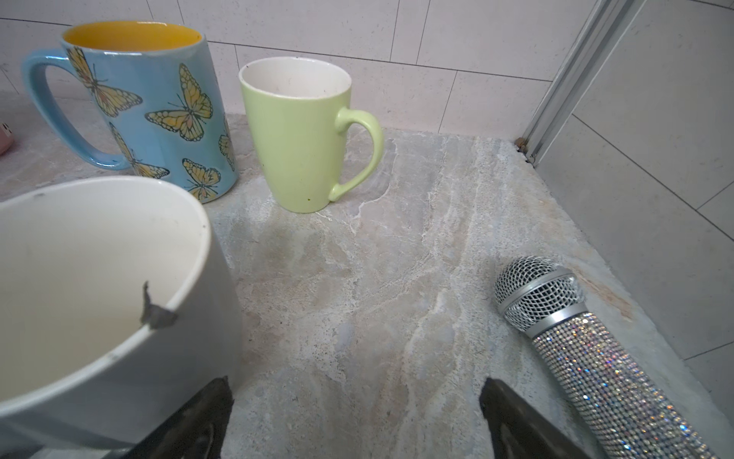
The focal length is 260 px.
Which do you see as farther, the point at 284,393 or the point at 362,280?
the point at 362,280

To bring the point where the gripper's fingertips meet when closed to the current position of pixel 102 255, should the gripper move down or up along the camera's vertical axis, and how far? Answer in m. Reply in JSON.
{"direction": "up", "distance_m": 0.046}

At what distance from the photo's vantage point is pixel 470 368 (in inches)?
6.74

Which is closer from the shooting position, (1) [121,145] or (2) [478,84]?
(1) [121,145]

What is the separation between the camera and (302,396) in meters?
0.153

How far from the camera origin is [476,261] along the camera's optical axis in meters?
0.234

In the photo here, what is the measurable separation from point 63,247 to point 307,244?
5.83 inches

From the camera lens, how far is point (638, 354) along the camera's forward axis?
0.191 metres

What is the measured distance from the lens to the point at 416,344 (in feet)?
0.588

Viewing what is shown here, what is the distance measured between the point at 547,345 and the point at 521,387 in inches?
1.21

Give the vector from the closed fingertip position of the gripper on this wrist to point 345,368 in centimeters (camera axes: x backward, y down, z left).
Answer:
(-6.9, 2.4, 0.7)

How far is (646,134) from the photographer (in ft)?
0.878

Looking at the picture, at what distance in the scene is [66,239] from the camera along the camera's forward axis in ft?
0.322

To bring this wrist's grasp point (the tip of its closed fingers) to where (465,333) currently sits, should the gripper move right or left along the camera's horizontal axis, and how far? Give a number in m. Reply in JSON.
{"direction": "right", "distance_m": 0.079}

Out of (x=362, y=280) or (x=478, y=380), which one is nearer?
(x=478, y=380)

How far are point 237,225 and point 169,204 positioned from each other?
142mm

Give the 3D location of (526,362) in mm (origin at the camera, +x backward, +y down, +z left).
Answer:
(-177, 76, -118)

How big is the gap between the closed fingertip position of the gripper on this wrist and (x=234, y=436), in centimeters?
9.0

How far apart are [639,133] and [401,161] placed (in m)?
0.250

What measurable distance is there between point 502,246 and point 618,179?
17.7 centimetres

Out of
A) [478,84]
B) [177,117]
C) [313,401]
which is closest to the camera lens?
[313,401]

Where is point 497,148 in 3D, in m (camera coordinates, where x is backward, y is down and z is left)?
(-0.382, -0.132, -0.211)

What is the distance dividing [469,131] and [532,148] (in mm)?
103

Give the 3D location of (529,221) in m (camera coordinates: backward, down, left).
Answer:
(-0.277, -0.022, -0.188)

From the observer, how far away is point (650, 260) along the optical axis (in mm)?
261

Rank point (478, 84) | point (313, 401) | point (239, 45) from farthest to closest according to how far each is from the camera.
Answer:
point (478, 84) > point (239, 45) > point (313, 401)

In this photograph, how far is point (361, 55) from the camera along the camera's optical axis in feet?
1.191
